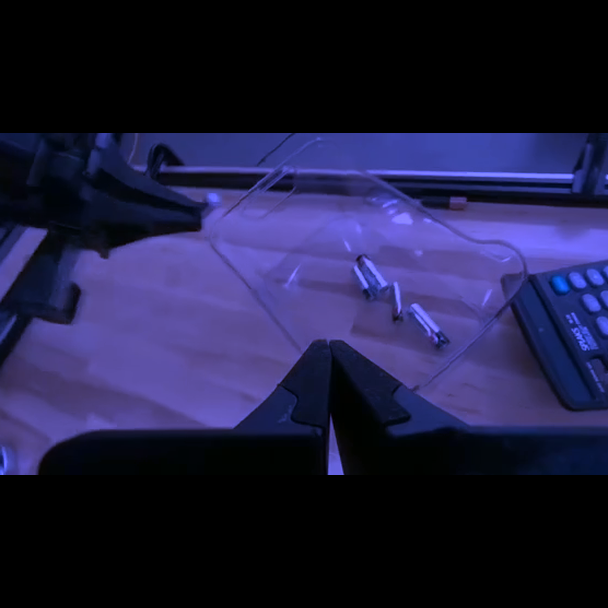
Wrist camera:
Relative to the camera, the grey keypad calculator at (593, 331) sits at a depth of 29 cm.
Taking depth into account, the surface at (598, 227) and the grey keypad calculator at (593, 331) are 13 cm apart.
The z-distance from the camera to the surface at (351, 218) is 45 cm.
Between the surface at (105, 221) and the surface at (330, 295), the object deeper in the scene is the surface at (330, 295).
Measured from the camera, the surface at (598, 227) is 35 cm away.
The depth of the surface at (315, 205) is 48 cm.
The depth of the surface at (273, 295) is 44 cm.
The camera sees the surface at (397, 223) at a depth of 43 cm.
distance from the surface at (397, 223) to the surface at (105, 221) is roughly 32 cm
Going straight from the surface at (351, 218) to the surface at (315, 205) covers 6 cm.
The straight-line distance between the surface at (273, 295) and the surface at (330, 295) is 7 cm.
